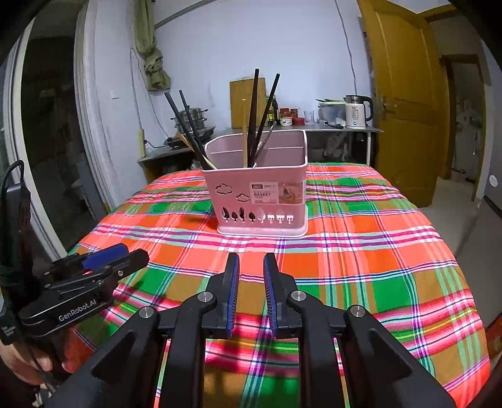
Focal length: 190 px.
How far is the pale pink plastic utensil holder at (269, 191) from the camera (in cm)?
26.1
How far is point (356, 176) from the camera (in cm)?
45.3
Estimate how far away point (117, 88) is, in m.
0.96
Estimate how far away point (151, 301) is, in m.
0.20
